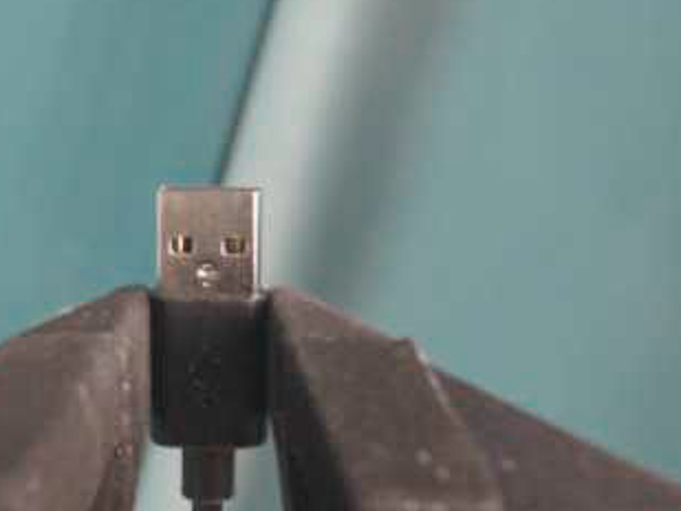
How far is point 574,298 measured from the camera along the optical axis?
20.27 inches

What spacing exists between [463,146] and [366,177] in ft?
0.12

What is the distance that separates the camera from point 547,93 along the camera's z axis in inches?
20.37

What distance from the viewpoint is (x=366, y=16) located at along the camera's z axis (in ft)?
1.72

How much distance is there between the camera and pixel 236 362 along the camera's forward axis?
0.16m

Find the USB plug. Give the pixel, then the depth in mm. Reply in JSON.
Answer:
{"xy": [206, 351], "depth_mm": 157}

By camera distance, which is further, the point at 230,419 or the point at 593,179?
the point at 593,179

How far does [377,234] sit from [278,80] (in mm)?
68

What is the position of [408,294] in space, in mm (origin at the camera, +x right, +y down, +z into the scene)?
(25, 14, 523)

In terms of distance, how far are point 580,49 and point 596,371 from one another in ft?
0.37

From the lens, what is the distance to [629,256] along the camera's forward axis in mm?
513

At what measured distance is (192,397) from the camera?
0.518 feet

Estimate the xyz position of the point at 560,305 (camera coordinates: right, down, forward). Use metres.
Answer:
(0.078, 0.018, 0.515)

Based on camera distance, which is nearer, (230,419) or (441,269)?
(230,419)

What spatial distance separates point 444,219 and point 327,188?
1.73 inches

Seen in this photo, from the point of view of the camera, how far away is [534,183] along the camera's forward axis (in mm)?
518

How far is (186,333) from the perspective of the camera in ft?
0.52
